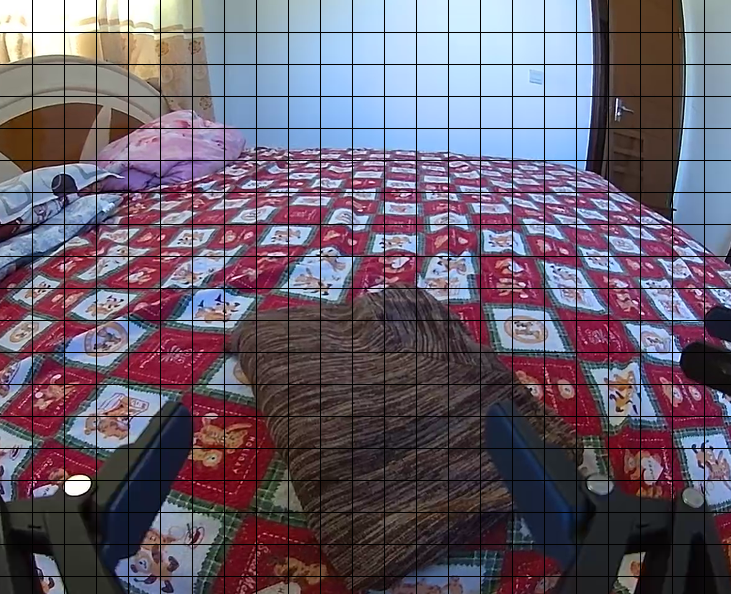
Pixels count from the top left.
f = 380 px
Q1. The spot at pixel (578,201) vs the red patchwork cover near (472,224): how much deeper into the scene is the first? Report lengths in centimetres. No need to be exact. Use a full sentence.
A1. The difference in camera distance, the spot at pixel (578,201) minus the red patchwork cover near (472,224), is 21 cm.

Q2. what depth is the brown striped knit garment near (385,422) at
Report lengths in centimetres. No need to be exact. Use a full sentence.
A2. The distance between the lens and the brown striped knit garment near (385,422) is 24 cm.

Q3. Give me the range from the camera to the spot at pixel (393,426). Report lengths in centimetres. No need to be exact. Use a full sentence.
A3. Seen from the camera, the spot at pixel (393,426) lies at a depth of 24 cm.

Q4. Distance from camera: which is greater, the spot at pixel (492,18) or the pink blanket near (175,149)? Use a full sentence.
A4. Of the spot at pixel (492,18) and the pink blanket near (175,149), the more distant from the viewpoint is the spot at pixel (492,18).

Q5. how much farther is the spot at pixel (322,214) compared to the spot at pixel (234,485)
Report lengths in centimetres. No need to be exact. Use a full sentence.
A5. From the viewpoint, the spot at pixel (322,214) is farther than the spot at pixel (234,485) by approximately 50 cm.

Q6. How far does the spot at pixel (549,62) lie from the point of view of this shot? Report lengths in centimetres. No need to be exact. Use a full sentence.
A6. The spot at pixel (549,62) sits 191 cm from the camera.

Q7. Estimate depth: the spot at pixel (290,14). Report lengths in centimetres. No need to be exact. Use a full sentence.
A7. The z-distance from the camera to the spot at pixel (290,14) is 192 cm.

